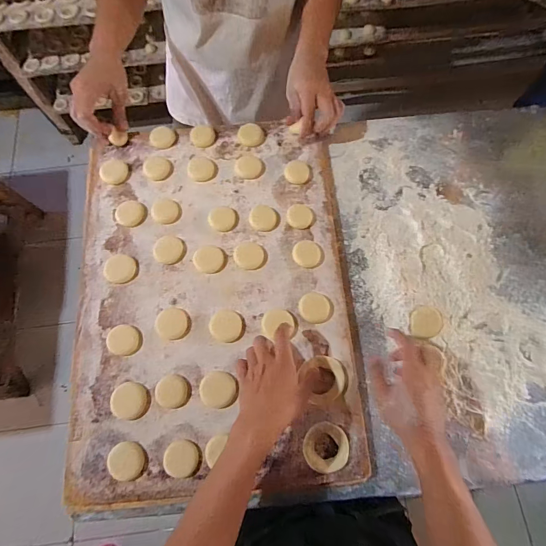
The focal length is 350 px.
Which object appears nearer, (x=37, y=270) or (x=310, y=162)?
(x=310, y=162)

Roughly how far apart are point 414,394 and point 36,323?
1578 mm

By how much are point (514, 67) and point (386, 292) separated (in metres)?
1.857

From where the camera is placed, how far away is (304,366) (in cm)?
52.2

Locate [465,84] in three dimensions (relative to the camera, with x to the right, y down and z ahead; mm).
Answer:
(1021, -999, 1855)

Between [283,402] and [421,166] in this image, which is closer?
[283,402]

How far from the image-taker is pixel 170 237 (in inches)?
23.30

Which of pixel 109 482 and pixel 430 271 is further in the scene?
pixel 430 271

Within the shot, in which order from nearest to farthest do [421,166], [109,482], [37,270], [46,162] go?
[109,482], [421,166], [37,270], [46,162]

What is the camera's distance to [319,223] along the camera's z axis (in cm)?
60.3

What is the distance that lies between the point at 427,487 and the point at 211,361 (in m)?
0.324

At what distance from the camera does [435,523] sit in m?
0.384

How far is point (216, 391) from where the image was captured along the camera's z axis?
1.700 ft

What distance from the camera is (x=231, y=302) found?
560 mm

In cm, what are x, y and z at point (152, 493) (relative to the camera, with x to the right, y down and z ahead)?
(-16.6, 30.5, 48.4)

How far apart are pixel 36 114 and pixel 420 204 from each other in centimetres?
214.6

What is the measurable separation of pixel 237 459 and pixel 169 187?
45.2 centimetres

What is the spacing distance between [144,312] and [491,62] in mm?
2093

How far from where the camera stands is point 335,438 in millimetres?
495

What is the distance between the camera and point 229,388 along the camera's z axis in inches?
20.44

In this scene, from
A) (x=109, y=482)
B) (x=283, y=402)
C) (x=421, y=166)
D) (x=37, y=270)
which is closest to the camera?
(x=283, y=402)

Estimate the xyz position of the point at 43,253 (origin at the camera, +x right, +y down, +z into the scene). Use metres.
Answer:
(-1.006, -0.085, 1.535)

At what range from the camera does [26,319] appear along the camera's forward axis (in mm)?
1448
